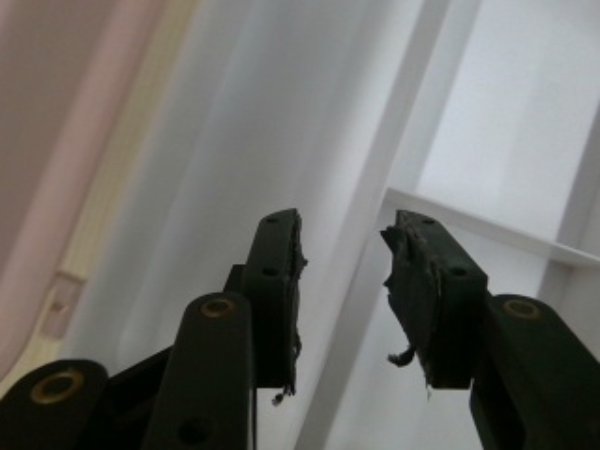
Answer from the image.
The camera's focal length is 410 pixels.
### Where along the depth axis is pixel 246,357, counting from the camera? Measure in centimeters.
6.0 centimeters

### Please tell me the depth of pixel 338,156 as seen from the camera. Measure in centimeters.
15.2 centimeters

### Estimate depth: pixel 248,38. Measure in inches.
6.3 inches

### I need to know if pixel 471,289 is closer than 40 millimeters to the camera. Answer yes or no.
no

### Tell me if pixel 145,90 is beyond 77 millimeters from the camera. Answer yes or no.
yes

